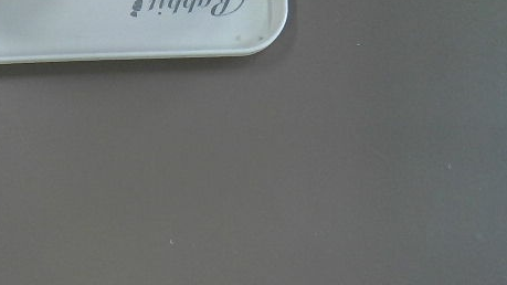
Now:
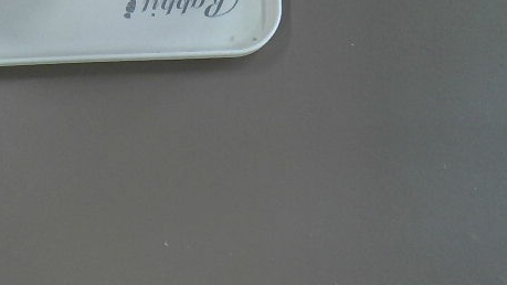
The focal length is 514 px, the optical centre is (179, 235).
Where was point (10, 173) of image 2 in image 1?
[16, 171]
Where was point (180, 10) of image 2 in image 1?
[187, 9]
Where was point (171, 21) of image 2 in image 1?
[178, 20]
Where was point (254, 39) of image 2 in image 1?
[260, 38]
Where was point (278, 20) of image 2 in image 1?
[285, 19]
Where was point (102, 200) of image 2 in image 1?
[107, 198]
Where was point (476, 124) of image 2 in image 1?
[481, 124]
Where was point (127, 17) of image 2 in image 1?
[134, 15]
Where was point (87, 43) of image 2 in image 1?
[94, 41]
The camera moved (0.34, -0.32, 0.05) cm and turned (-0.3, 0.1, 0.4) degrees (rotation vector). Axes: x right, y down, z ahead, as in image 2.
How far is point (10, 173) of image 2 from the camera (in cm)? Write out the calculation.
In image 1: (16, 171)
Lens distortion: small
Corrected for the turn = (16, 171) rotated by (0.3, -0.1, -0.4) degrees = (14, 169)
Disparity in x = 14 − 10 = 4 px, too small to triangulate
Depth by eye ≈ 38.5 cm
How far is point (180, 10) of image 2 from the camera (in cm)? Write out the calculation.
In image 1: (187, 9)
Lens distortion: small
Corrected for the turn = (187, 9) rotated by (0.3, -0.1, -0.4) degrees = (185, 6)
Disparity in x = 185 − 180 = 5 px, too small to triangulate
Depth by eye ≈ 38.7 cm
